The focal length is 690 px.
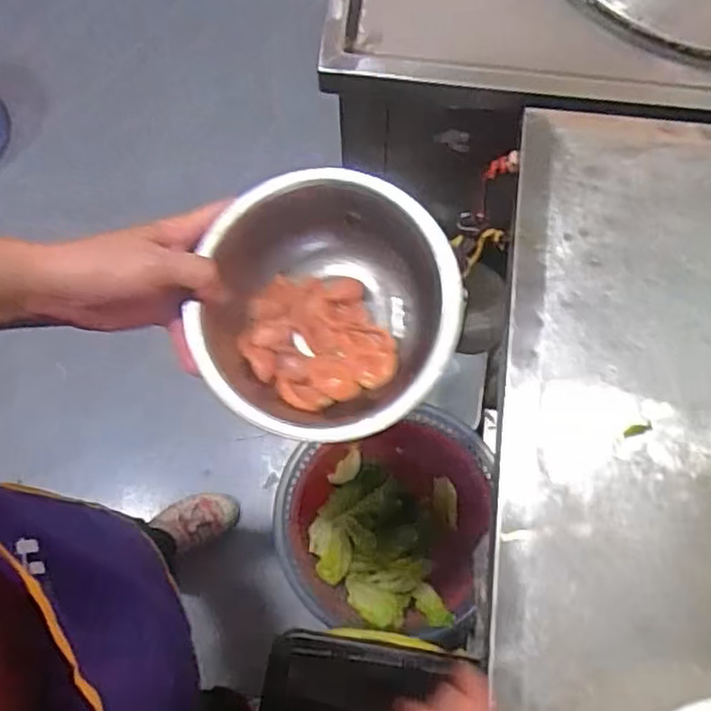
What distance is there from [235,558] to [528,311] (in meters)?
0.905

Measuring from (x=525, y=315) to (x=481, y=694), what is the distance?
28.1 centimetres

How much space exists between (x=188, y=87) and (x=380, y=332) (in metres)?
1.528

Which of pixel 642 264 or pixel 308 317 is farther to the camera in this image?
pixel 642 264

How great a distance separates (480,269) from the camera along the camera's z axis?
3.161ft

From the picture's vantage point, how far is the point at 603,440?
0.512 metres

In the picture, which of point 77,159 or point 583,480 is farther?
point 77,159

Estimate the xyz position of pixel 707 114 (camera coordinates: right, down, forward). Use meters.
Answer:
(0.304, -0.208, 0.592)

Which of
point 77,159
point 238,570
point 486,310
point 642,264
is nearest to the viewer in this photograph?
point 642,264

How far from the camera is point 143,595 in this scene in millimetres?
680

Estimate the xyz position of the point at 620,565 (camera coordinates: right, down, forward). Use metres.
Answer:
(0.189, 0.150, 0.491)

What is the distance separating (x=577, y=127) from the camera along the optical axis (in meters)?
0.585

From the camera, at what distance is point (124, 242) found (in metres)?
0.407

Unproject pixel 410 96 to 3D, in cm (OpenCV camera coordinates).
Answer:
(5.2, -24.4, 64.9)

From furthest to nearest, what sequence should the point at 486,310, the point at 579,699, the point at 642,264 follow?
the point at 486,310 → the point at 642,264 → the point at 579,699

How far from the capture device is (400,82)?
24.78 inches

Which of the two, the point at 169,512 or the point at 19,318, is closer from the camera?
the point at 19,318

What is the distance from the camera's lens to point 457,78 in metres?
0.614

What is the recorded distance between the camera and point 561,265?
1.810ft

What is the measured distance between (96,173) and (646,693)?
1.635 m

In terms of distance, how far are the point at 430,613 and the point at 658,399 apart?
558 mm

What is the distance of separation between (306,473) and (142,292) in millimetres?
691

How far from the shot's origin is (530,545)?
19.71 inches
